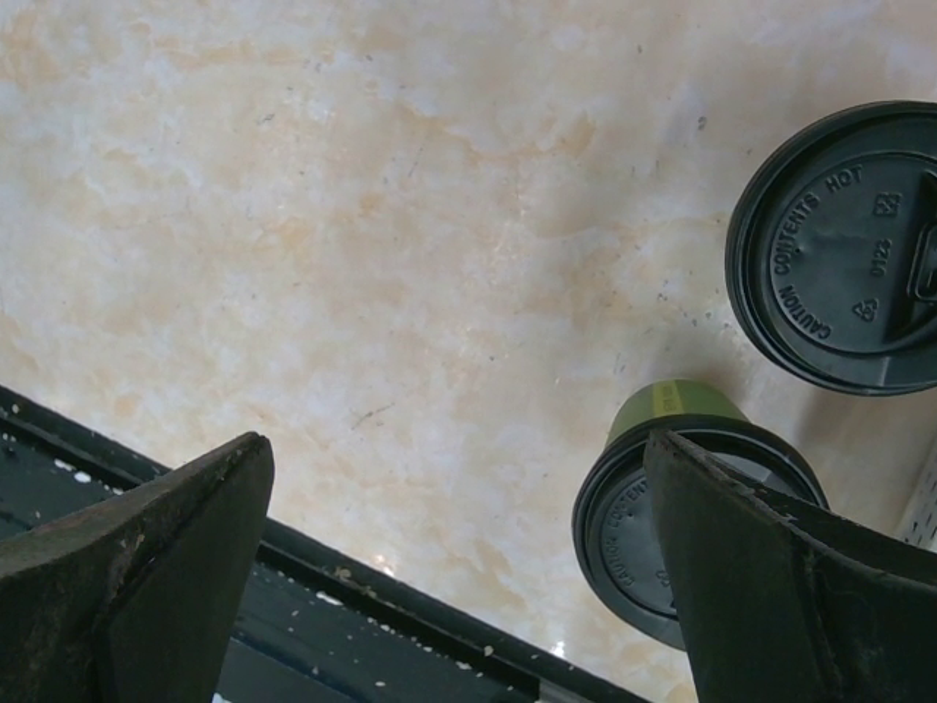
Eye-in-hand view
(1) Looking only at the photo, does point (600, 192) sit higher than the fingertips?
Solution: yes
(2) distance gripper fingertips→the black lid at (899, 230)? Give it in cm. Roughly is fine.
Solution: 14 cm
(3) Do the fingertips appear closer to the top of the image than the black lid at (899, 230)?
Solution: no
